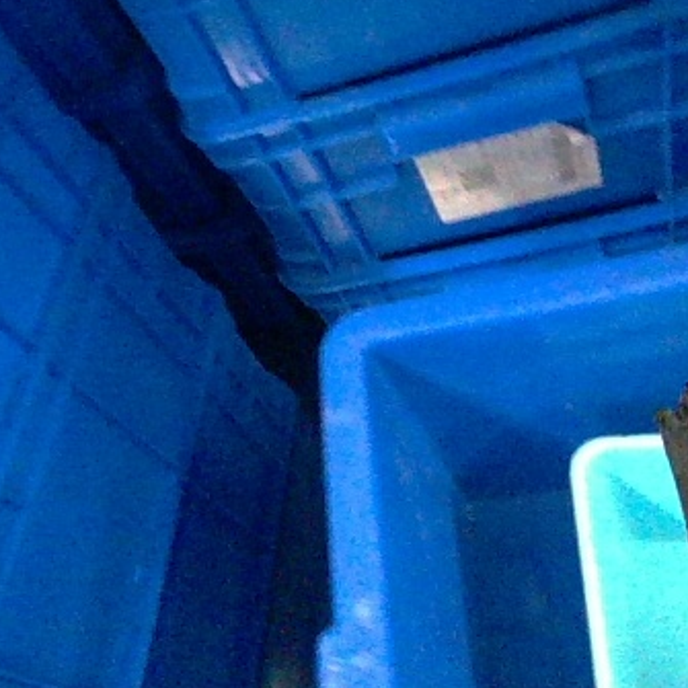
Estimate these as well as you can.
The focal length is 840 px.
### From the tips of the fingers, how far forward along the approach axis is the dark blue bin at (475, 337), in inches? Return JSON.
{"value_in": 6.6}

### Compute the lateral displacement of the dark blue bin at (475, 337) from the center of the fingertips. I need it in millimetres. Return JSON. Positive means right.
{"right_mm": 75}

